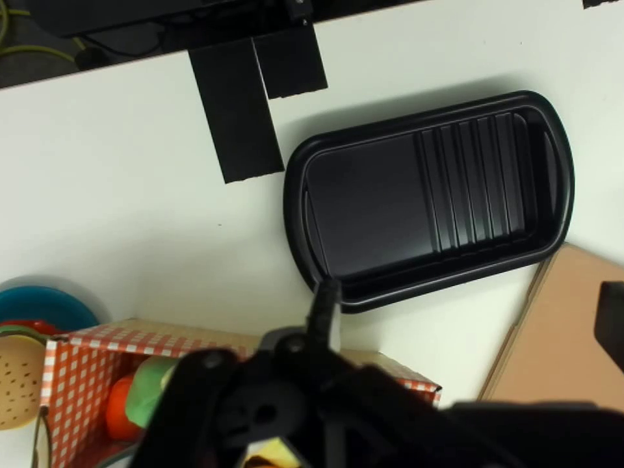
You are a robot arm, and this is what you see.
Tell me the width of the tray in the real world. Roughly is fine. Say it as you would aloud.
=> Fifteen centimetres.
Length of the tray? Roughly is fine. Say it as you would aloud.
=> Twenty-five centimetres.
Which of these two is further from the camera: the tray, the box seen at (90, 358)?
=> The tray.
